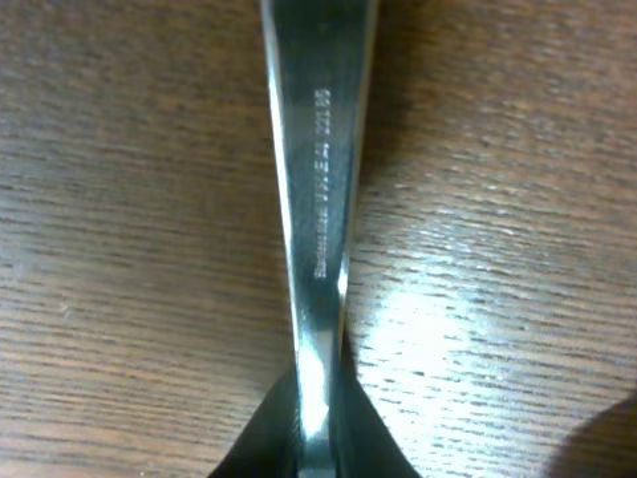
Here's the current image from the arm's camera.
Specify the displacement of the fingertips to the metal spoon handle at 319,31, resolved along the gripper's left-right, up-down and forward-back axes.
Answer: 0.001 m right, 0.072 m up, 0.003 m back
